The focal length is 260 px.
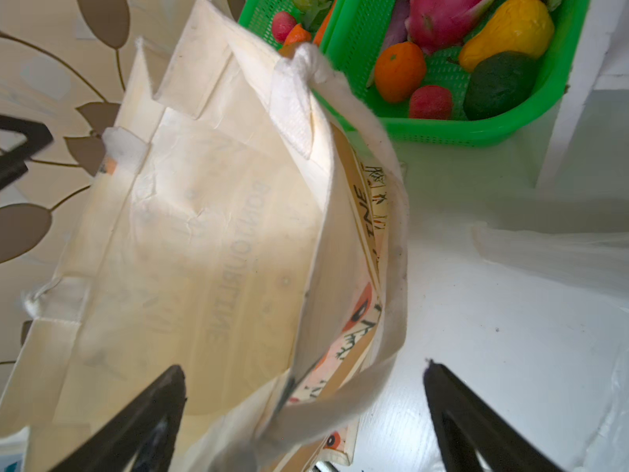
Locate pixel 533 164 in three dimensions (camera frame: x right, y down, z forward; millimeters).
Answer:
(234, -72, 289)

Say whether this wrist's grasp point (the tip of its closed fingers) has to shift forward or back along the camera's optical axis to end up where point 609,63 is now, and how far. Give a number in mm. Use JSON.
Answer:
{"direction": "forward", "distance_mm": 49}

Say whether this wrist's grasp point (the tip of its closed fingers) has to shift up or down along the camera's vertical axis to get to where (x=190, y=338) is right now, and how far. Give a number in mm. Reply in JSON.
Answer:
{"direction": "down", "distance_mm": 59}

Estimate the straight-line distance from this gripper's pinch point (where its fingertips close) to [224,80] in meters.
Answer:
0.217

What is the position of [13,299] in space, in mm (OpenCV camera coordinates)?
(-560, 109, 477)

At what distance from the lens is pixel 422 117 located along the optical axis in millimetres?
319

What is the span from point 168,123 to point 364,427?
375mm

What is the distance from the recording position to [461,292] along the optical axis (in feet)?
0.983

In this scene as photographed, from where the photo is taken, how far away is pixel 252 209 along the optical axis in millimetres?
311

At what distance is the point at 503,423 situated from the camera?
0.230 ft

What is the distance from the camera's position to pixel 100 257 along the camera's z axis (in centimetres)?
24.9

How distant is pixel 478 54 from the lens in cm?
30.4

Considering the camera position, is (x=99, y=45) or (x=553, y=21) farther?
(x=99, y=45)

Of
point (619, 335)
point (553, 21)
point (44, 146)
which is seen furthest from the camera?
point (553, 21)

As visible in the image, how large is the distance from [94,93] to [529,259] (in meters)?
0.720

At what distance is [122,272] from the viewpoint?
0.845 ft

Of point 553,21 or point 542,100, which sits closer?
point 542,100

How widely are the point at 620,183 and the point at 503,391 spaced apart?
21.1cm

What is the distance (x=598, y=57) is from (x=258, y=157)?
0.252m

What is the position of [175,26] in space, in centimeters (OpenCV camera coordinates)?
(-30.0, -42.2, 55.0)

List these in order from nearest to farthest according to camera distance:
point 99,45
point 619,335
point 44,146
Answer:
point 44,146
point 619,335
point 99,45

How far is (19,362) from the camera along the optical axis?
8.08 inches

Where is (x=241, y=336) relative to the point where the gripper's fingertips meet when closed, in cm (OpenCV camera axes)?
(-8.6, 6.7, 22.9)

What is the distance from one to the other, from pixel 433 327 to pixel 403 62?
0.307 metres

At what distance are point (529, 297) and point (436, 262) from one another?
89mm

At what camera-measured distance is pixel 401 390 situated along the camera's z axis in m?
0.310
